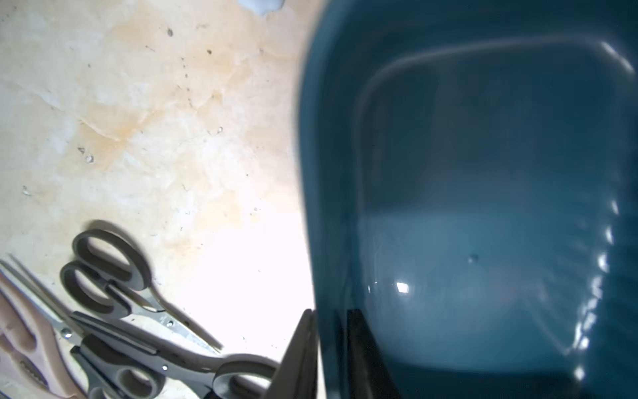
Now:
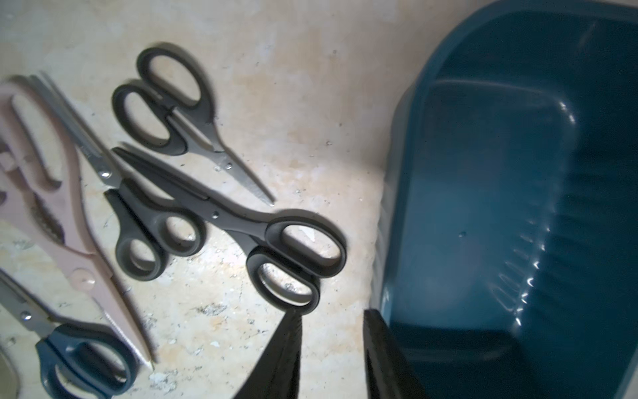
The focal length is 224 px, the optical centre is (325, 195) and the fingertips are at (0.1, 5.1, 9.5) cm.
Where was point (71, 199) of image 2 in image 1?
[47, 355]
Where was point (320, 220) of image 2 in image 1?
[270, 364]
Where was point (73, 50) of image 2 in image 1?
[27, 235]
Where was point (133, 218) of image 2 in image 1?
[96, 371]
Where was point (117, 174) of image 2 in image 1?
[77, 335]
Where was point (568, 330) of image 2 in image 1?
out of view
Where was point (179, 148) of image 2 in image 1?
[123, 312]
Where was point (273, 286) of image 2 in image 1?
out of view
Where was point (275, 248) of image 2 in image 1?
[224, 398]
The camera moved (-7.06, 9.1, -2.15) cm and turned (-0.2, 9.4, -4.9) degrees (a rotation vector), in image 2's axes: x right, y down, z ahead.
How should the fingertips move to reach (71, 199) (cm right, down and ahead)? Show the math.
Same point in image 1: (47, 355)
Lens distortion: small
With the camera's turn undone = (47, 355) rotated by (0.2, -9.4, 4.9) degrees = (-89, 366)
Disparity in y = 366 - 199 = 167 px
Pixels from centre = 366 - 195 = 171 px
Depth = (focal length * move down - pixels from centre * move ahead) / disparity = (224 * 9.1 - 171 * (-2.15)) / 167 = (2038.4 - (-367.65)) / 167 = 2406.05 / 167 = 14.4 cm
Right of the camera = (x - centre x) * depth / focal length = (71 - 325) * 14.4 / 224 = -16.3 cm
Down from the camera = (y - centre y) * depth / focal length = (199 - 195) * 14.4 / 224 = 0.3 cm
From the fingertips = (right, down, depth) - fingertips = (-16.3, 0.3, 14.4) - (0.1, 5.1, 9.5) = (-16.4, -4.8, 4.9) cm
Between the fingers? no
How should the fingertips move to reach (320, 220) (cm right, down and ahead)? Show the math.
Same point in image 1: (270, 364)
Lens distortion: small
With the camera's turn undone = (270, 364) rotated by (0.2, -9.4, 4.9) degrees = (214, 366)
Disparity in y = 366 - 220 = 146 px
Pixels from centre = 366 - 195 = 171 px
Depth = (focal length * move down - pixels from centre * move ahead) / disparity = (224 * 9.1 - 171 * (-2.15)) / 146 = (2038.4 - (-367.65)) / 146 = 2406.05 / 146 = 16.5 cm
Right of the camera = (x - centre x) * depth / focal length = (320 - 325) * 16.5 / 224 = -0.4 cm
Down from the camera = (y - centre y) * depth / focal length = (220 - 195) * 16.5 / 224 = 1.8 cm
From the fingertips = (right, down, depth) - fingertips = (-0.4, 1.8, 16.5) - (0.1, 5.1, 9.5) = (-0.5, -3.3, 7.0) cm
Between the fingers? no
